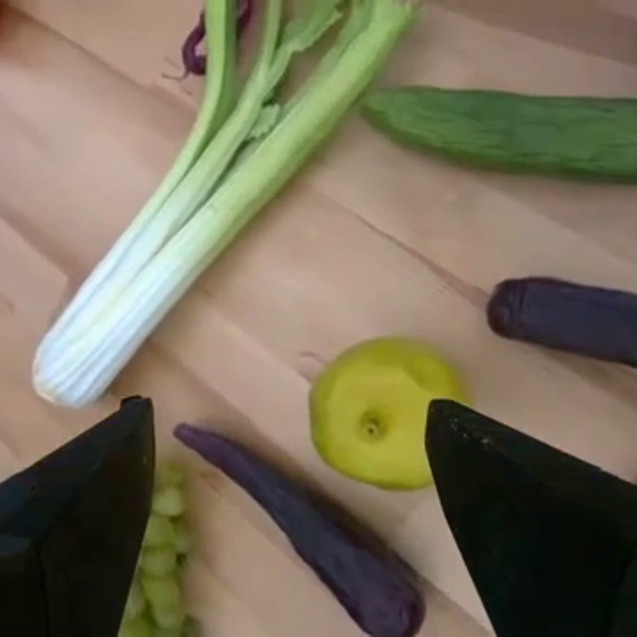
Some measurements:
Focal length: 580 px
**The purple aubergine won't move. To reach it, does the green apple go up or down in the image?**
down

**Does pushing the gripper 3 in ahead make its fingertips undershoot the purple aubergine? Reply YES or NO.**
YES

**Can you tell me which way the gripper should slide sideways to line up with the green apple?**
right

